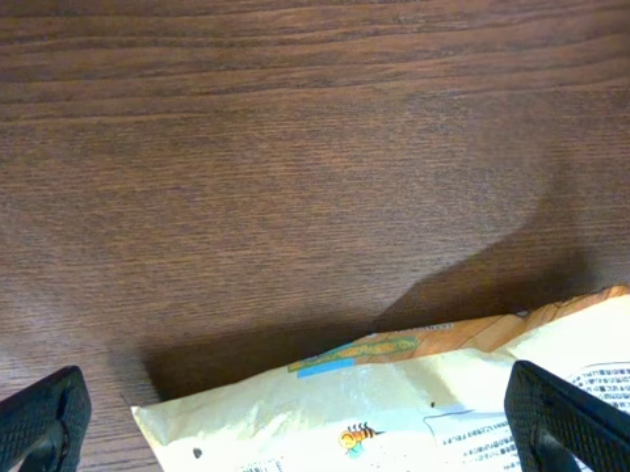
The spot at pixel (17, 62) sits 13.7 centimeters from the camera.
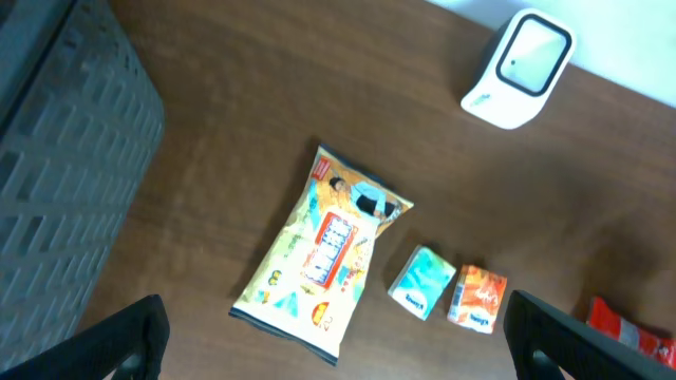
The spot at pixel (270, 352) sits 41.2 centimeters from the camera.
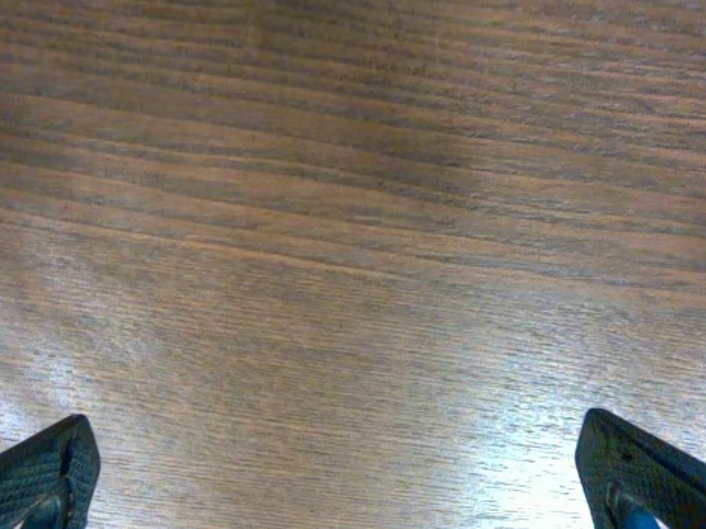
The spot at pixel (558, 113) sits 11.8 centimeters from the camera.
